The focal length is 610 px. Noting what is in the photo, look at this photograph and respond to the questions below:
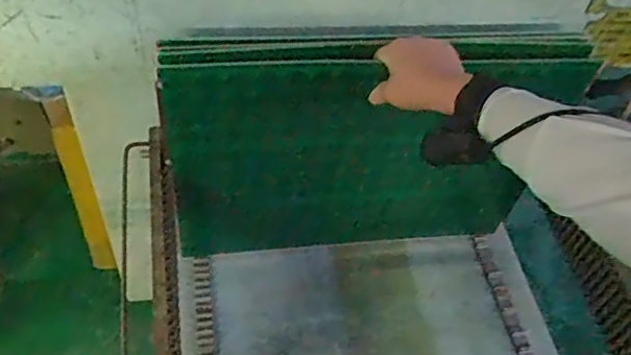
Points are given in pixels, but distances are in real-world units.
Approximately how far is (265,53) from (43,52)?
0.292m

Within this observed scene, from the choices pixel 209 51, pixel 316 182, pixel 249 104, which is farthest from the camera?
pixel 316 182

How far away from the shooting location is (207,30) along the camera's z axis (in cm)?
80.4

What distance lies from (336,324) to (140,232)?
0.418 m

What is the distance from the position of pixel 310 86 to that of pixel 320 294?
41.2 centimetres

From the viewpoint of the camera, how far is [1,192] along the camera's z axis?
6.101 feet

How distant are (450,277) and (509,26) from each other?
44.5cm

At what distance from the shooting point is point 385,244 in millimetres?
1093

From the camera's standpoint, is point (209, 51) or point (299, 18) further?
point (299, 18)

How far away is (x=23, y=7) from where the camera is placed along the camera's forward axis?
732mm

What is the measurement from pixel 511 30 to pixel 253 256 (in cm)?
54.7

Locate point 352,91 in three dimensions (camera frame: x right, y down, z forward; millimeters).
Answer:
(47, -110, 780)

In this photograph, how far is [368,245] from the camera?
1.089 m

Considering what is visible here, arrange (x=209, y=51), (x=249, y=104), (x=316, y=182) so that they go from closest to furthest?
(x=209, y=51) → (x=249, y=104) → (x=316, y=182)

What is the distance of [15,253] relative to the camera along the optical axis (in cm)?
159.4

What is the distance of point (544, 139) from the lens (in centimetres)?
51.6

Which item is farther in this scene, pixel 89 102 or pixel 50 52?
pixel 89 102

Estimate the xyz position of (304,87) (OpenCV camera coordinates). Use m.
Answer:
(-0.014, -0.114, 0.771)

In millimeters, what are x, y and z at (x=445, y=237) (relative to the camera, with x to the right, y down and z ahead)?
(238, 109, 1113)

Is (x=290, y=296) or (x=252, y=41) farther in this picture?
(x=290, y=296)

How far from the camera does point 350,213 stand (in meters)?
1.036

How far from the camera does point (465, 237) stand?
111.5 cm

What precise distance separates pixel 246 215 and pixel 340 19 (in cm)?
35.8
